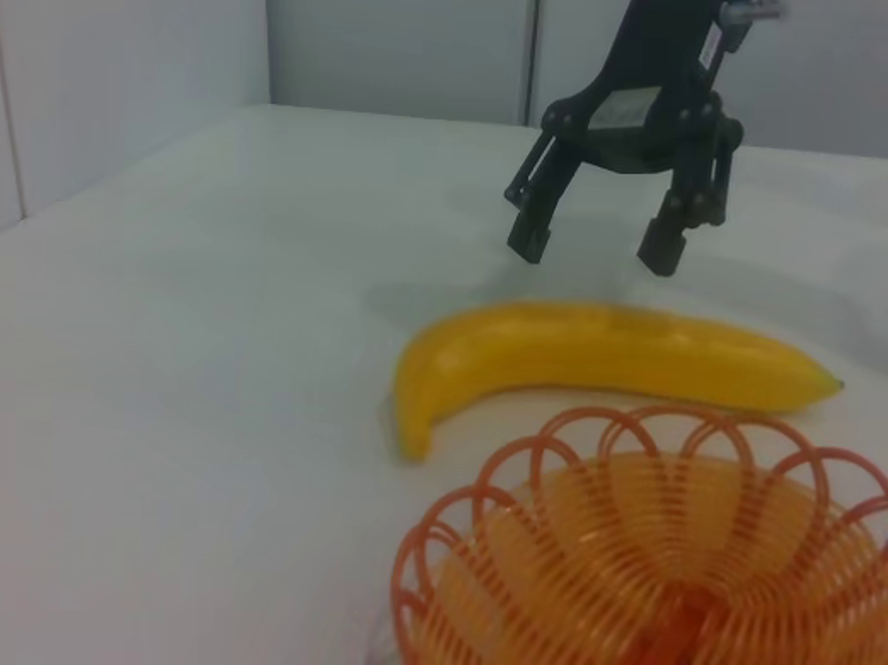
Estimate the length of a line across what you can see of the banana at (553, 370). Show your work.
Physical span ≈ 16.7 cm
Opposite edges: (394, 391), (778, 341)
Apparent span = √((778 - 394)² + (391 - 341)²) = 387 px
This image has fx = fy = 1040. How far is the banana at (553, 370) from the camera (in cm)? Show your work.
Depth = focal length · physical span / apparent span = 1040 · 16.7 / 387 = 44.9 cm
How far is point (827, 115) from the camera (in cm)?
83.3
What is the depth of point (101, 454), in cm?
42.9
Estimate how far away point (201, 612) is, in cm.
34.1
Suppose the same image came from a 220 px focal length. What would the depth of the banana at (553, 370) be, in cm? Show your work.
Depth = focal length · physical span / apparent span = 220 · 16.7 / 387 = 9.5 cm
